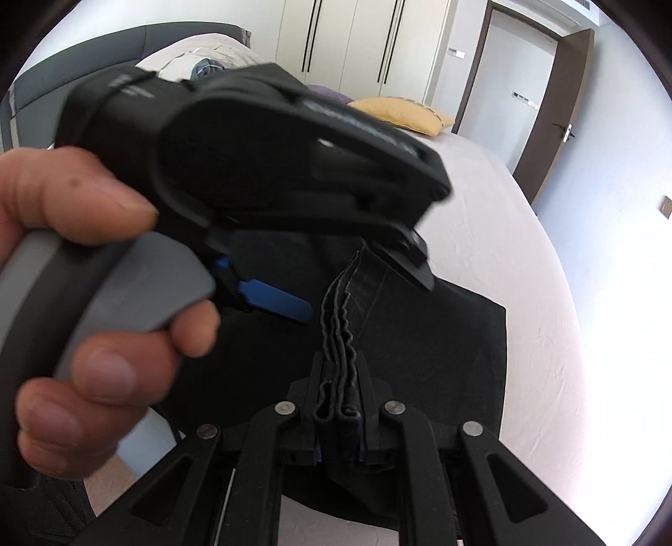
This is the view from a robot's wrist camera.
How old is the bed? I can't tell the bed's age from the photo.
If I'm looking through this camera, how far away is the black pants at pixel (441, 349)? roughly 6.6 inches
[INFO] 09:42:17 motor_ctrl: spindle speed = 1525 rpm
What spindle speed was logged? The logged spindle speed was 1525 rpm.
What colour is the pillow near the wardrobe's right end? The pillow is yellow.
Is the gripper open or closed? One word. Closed
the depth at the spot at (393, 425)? roughly 3.0 inches
